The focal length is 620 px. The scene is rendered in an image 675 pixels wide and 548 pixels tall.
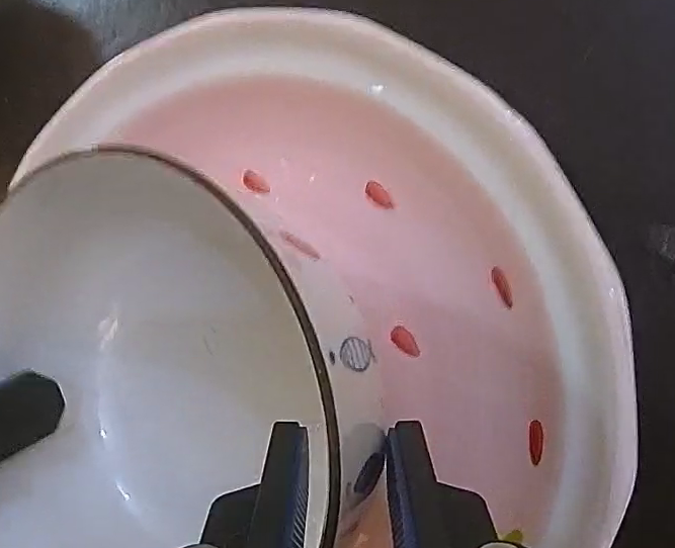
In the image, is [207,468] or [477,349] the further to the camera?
[207,468]

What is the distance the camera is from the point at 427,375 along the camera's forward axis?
0.149 meters

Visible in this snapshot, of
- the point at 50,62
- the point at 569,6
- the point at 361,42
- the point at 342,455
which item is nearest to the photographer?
the point at 342,455

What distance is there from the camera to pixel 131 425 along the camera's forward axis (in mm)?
165

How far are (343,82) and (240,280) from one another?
52 mm

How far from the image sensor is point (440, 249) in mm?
144

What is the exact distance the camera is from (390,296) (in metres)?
0.154

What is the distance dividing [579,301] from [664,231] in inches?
1.93

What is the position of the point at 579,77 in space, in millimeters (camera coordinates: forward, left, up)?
(151, -64, 52)

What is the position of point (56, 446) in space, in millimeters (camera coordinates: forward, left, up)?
(158, 79, -48)

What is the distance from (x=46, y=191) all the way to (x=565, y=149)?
0.422 feet

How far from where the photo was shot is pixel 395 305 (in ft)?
0.503

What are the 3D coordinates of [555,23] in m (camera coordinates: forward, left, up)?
(0.153, -0.059, 0.069)

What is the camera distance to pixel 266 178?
16.8 centimetres

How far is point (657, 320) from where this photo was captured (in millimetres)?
142

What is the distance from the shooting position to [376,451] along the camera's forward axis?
0.114 meters

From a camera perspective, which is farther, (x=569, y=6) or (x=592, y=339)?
(x=569, y=6)

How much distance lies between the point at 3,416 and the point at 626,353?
0.144 meters

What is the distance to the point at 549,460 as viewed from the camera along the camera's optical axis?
0.119 meters

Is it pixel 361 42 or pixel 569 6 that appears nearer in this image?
pixel 361 42

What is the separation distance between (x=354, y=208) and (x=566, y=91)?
65 millimetres

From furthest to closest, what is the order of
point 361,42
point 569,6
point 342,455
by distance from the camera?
point 569,6
point 361,42
point 342,455

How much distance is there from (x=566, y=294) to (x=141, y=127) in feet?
0.404
